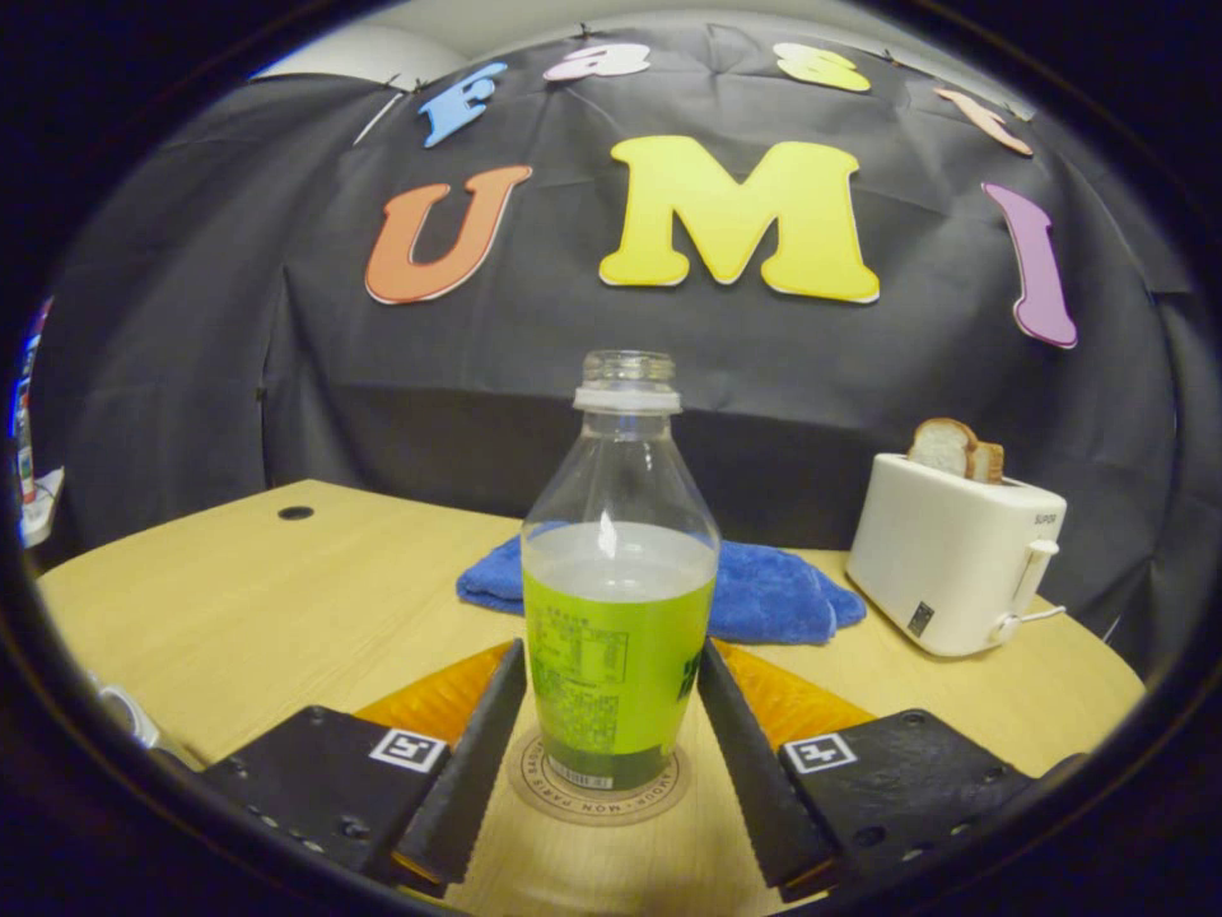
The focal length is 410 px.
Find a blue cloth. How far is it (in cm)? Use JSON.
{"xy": [782, 603], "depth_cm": 30.2}
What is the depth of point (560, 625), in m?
0.104
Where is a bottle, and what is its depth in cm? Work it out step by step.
Location: (618, 539)
Edges: (523, 569), (716, 569)
Size in the image = 716 - 523 = 193 px
Real size: about 5.5 cm
Depth = focal length * real size / size in the image = 410 * 5.5 / 193 = 11.7 cm
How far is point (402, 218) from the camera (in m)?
0.574
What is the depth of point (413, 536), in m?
0.457
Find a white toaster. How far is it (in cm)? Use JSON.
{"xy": [956, 536], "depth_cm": 23.3}
